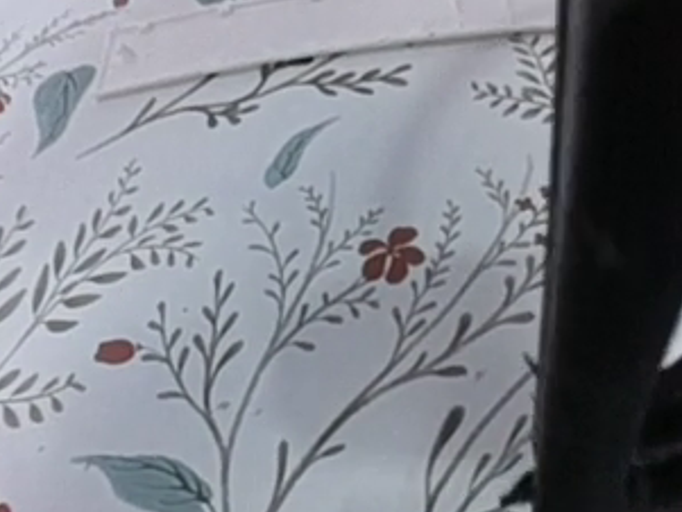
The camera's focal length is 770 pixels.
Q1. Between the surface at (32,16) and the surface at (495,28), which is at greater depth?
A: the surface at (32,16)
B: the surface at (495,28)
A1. A

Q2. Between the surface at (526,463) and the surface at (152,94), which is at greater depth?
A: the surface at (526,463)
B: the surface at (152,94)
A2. B

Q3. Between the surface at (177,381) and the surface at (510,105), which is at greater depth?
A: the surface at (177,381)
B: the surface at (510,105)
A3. B

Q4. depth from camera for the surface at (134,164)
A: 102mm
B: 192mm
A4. B

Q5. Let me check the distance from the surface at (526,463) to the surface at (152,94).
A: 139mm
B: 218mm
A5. A

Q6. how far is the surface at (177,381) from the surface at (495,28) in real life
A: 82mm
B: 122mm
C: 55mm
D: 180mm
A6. B

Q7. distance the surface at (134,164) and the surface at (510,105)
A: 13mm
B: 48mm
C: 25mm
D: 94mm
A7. D

